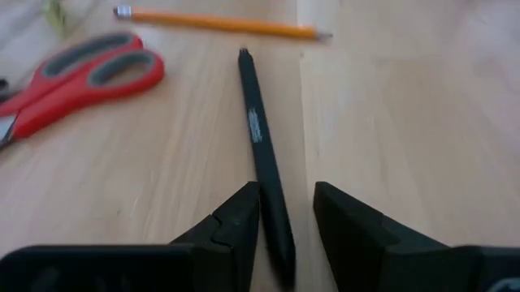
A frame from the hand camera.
- fingertip aim correction toward the orange pencil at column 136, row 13 (cm; positive means right and up): -9.5, +7.9
- left or right from the jaws to the scissors: left
- sideways alignment to the black pen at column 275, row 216 (cm; positive means right): -0.6
- vertical TCP jog to the scissors in wrist frame (cm; positive means up): +3.8
